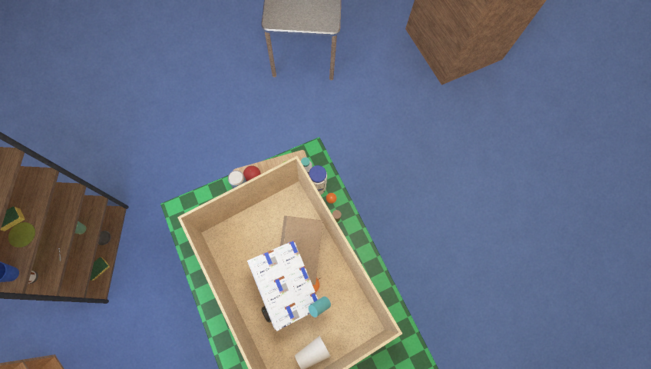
Tell me how far into the scene the cup at (312,354) sits, measured from the camera. Tell me briefly.
Answer:
Close to 3.8 ft.
I'm trying to tell which is farther from the camera, the spot at pixel (99,214) or the spot at pixel (64,129). Answer in a sentence.
Answer:
The farther one is the spot at pixel (64,129).
Any idea how far the cup at (312,354) is from the spot at pixel (265,348)? Tell me briefly.
Answer:
Around 0.5 ft, point to point.
Say whether the spot at pixel (265,348) is located less than 7 ft from the camera that shot this. (yes/no)
Answer:
yes
Need to know if the spot at pixel (203,156) is further from the camera than the jar at (318,177). (yes/no)
Answer:
yes
How far is the book at (283,284) from the cylinder at (319,307)? Tell me briefly.
Answer:
Roughly 0.4 ft in a straight line.
Quick one: depth of the spot at pixel (121,88)? Tell me briefly.
Answer:
Roughly 8.2 ft from the viewpoint.
